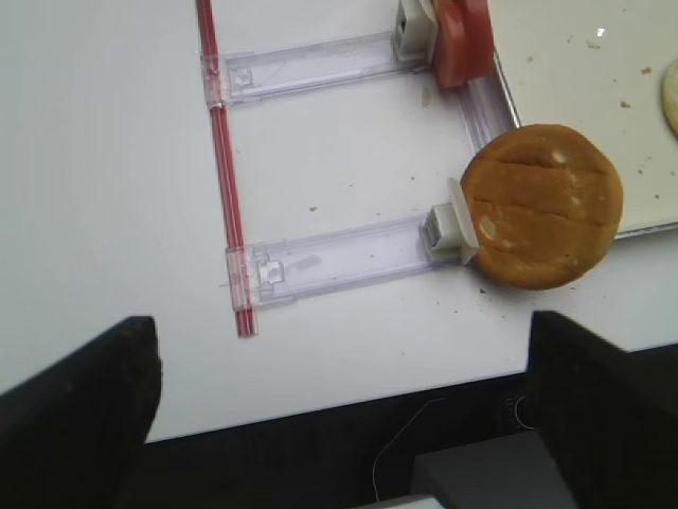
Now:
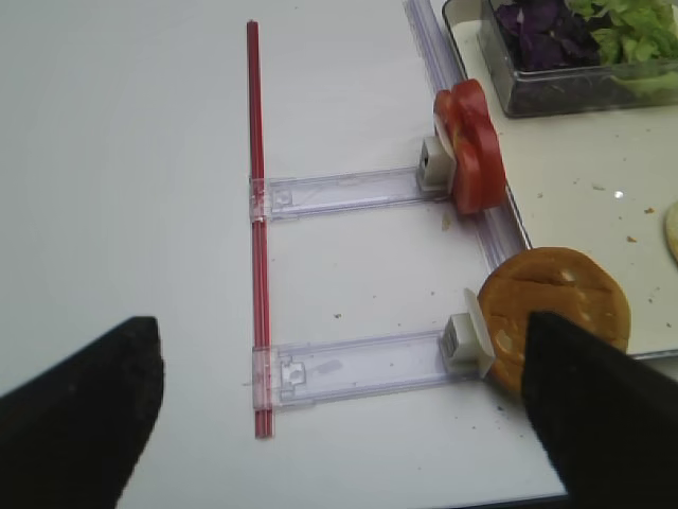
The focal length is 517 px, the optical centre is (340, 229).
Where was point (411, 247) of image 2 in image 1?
[389, 128]
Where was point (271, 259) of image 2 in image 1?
[236, 150]
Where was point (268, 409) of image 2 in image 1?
[248, 309]
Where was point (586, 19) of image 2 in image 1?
out of view
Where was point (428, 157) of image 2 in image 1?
[405, 20]
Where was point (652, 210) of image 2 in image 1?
[649, 70]
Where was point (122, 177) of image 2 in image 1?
[53, 61]
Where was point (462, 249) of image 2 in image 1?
[444, 127]
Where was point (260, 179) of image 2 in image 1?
[213, 56]
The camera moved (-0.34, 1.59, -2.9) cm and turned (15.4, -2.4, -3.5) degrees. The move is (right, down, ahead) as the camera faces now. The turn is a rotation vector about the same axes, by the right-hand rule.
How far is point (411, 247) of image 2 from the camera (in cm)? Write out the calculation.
In image 1: (389, 128)
Lens distortion: small
Without the rotation = (389, 128) rotated by (-15.4, 2.4, 3.5) degrees = (412, 272)
Disparity in y = 272 − 247 = 25 px
Pixels from centre = 272 − 229 = 43 px
Depth = (focal length × move down − pixels from centre × move ahead) ÷ disparity = (517 × 1.59 − 43 × (-2.9)) ÷ 25 = (822.03 − (-124.7)) ÷ 25 = 946.73 ÷ 25 = 37.9 cm
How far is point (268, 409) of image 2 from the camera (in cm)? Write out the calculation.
In image 1: (248, 309)
Lens distortion: small
Without the rotation = (248, 309) rotated by (-15.4, 2.4, 3.5) degrees = (254, 454)
Disparity in y = 454 − 409 = 45 px
Pixels from centre = 454 − 229 = 225 px
Depth = (focal length × move down − pixels from centre × move ahead) ÷ disparity = (517 × 1.59 − 225 × (-2.9)) ÷ 45 = (822.03 − (-652.5)) ÷ 45 = 1474.53 ÷ 45 = 32.8 cm
